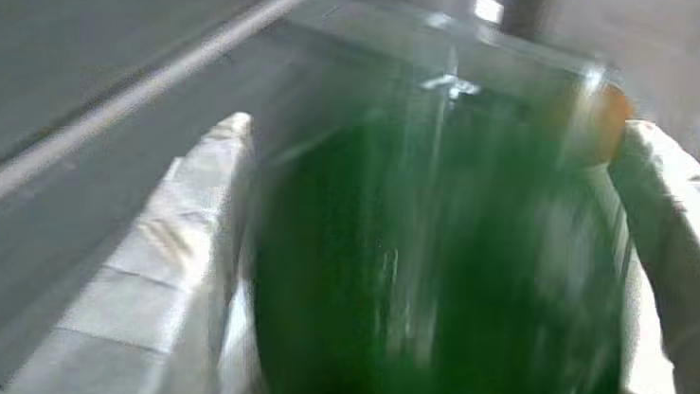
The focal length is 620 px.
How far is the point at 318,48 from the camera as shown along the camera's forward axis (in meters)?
0.571

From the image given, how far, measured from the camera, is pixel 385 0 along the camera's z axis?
52.3cm

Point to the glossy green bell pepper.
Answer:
[439, 296]

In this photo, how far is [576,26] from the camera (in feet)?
1.499

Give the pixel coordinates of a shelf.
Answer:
(62, 135)

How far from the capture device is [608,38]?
17.72 inches

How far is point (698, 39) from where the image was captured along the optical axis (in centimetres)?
41.9
